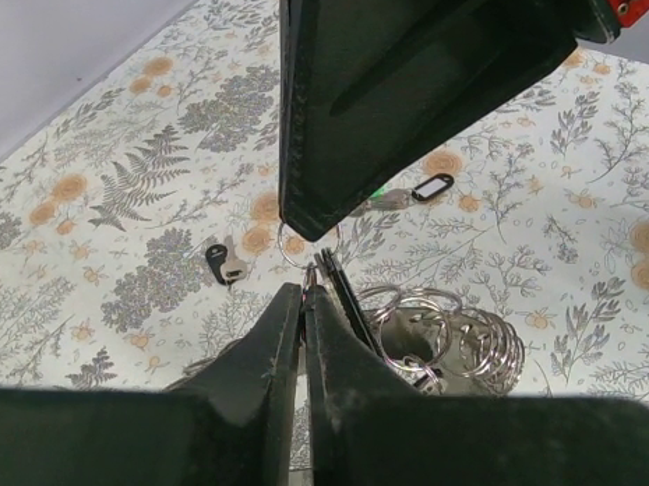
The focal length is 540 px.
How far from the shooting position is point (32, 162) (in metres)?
0.63

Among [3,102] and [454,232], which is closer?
[454,232]

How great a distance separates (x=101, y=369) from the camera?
0.47 metres

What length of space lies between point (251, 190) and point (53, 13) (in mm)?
351

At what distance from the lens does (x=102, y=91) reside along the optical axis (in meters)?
0.69

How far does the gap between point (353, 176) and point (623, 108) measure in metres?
0.55

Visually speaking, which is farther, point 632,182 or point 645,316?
point 632,182

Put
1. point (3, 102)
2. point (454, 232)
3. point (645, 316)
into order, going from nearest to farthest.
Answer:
point (645, 316) < point (454, 232) < point (3, 102)

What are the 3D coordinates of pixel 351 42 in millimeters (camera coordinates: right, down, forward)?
(6, -45, 120)

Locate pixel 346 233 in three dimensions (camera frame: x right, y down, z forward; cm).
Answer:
(2.1, -0.9, 52.4)

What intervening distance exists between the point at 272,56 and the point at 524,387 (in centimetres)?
49.6

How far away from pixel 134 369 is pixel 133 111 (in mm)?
345

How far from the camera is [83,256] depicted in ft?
1.78

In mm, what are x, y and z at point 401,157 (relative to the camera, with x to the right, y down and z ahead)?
(19, -22, 138)

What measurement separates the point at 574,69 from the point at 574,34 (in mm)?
574

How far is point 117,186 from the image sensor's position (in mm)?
593

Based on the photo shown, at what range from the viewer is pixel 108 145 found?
633mm

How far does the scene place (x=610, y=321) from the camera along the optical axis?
44.7 cm

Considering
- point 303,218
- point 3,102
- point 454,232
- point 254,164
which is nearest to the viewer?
point 303,218

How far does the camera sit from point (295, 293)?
0.14m

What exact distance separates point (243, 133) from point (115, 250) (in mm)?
194

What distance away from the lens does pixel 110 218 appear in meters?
0.57
